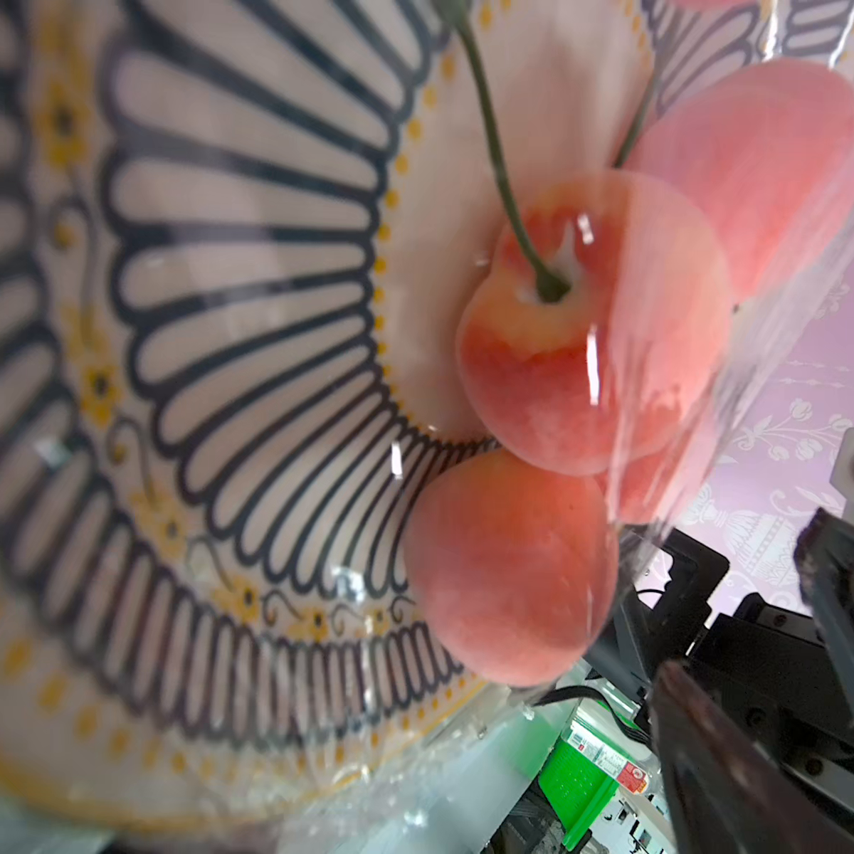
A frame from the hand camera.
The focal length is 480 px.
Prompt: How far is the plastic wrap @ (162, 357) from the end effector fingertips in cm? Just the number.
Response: 7.9

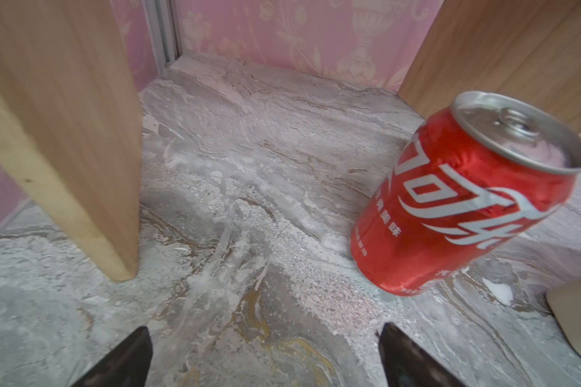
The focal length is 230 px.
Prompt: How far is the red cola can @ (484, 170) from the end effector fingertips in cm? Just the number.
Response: 10.7

